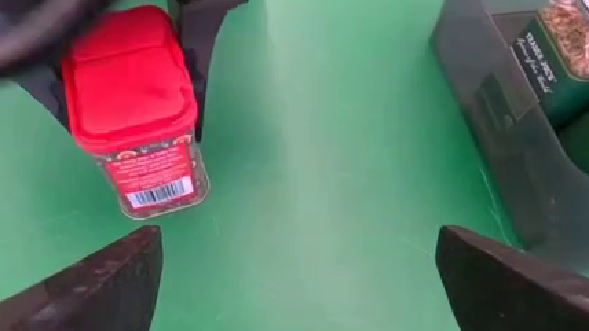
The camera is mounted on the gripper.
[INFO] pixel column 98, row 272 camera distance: 75 mm
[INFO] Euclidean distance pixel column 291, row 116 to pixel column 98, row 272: 201 mm
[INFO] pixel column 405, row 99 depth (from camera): 283 mm
